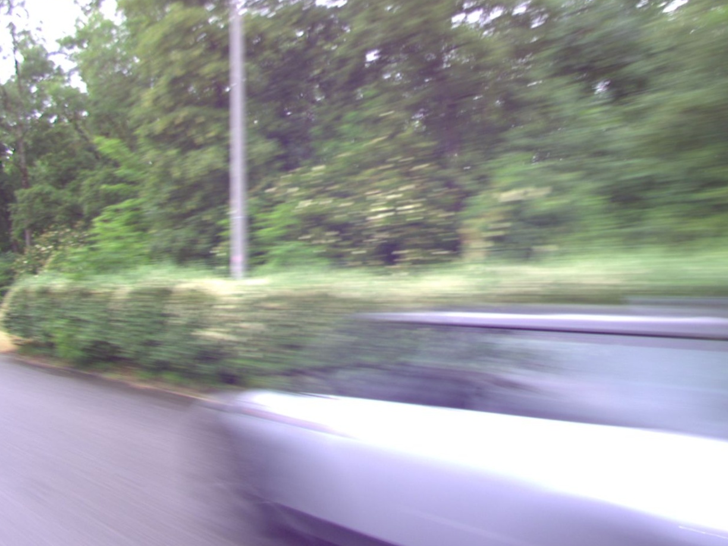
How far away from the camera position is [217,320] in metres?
7.66

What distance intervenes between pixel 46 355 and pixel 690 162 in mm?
13084

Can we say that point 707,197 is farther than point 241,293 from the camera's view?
Yes

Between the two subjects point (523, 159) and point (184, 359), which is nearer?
point (184, 359)

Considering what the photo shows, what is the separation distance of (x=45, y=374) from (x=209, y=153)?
8815 millimetres

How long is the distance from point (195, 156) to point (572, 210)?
12135 millimetres

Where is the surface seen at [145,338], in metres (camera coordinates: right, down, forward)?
(-3.37, 0.98, 9.26)

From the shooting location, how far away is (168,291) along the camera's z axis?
868cm

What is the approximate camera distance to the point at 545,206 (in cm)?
998

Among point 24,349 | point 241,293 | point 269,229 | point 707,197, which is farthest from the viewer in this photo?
point 269,229

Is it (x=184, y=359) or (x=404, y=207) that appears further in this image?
(x=404, y=207)

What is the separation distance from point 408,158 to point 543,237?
5.06 metres

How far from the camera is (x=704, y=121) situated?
10.4 m

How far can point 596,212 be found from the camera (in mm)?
10474

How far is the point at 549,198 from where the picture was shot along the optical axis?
1006 centimetres

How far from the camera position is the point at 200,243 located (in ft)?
60.9

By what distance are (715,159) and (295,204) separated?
10.5 metres

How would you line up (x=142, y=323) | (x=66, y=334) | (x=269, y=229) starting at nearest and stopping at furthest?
1. (x=142, y=323)
2. (x=66, y=334)
3. (x=269, y=229)

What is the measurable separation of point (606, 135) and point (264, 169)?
10.6 m

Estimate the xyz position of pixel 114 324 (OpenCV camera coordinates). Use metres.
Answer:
(-4.12, 0.83, 9.94)

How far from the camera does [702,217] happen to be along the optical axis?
1006 cm

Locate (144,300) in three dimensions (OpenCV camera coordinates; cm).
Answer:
(-332, 40, 906)

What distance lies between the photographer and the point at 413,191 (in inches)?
571
